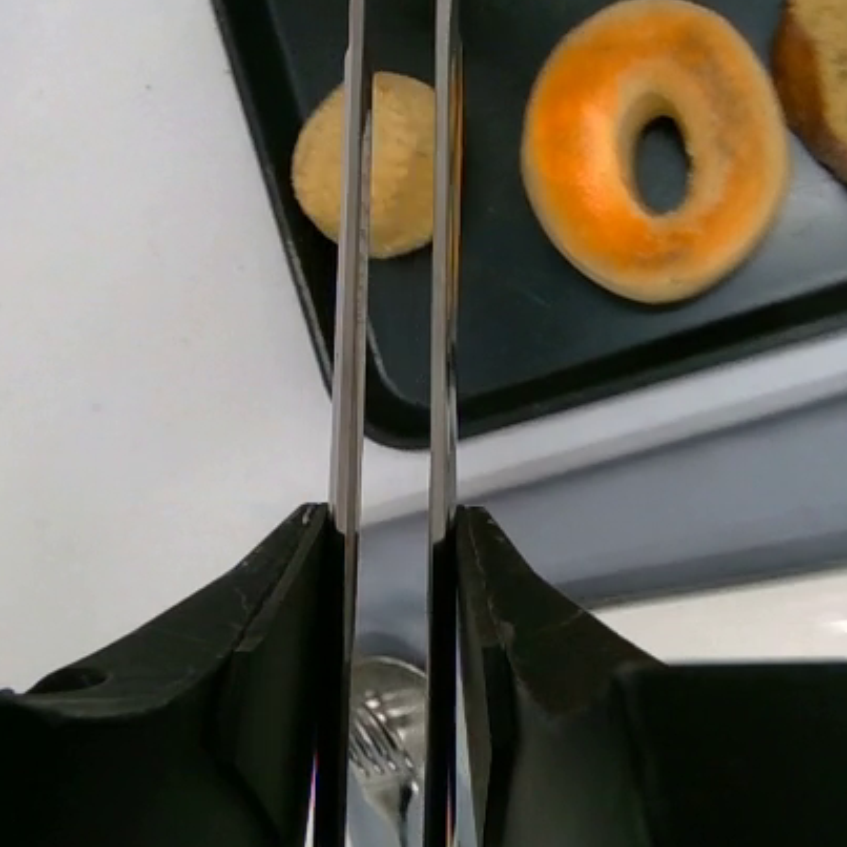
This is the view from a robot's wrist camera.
Could the gripper sweep through the whole left half of the photo and hit the round tan bun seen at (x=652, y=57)?
(A) yes (B) no

B

If every pixel's x were replaced by width minus x, which side would the round tan bun land on, left or right?
(A) left (B) right

A

